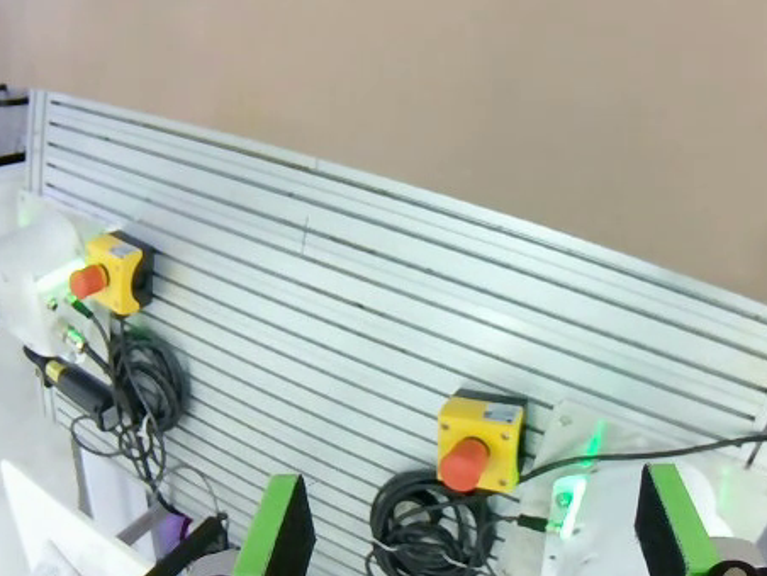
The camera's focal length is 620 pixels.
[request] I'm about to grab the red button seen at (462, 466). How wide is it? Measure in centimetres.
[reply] That'd be about 3.5 cm.
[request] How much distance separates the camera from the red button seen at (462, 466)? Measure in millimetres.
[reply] Its depth is about 520 mm.
